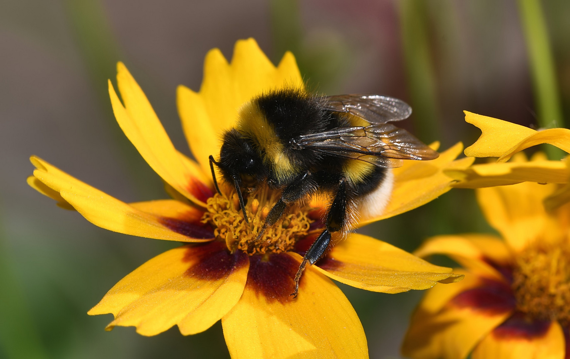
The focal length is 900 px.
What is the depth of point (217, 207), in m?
0.087
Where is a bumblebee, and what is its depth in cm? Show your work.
Position in the image: (317, 154)
Endpoints: (211, 163), (436, 152)
Size in pixels = sqrt((436 - 211)^2 + (163 - 152)^2) = 225 px
Physical size ≈ 2.1 cm
Depth = focal length * physical size / size in pixels = 900 * 2.1 / 225 = 8.4 cm
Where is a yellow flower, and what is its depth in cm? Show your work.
Position in the image: (230, 241)
Endpoints: (31, 159), (459, 278)
Size in pixels = sqrt((459 - 31)^2 + (278 - 159)^2) = 444 px
Physical size ≈ 4.0 cm
Depth = focal length * physical size / size in pixels = 900 * 4.0 / 444 = 8.1 cm
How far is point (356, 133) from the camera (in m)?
0.084
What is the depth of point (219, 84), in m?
0.096
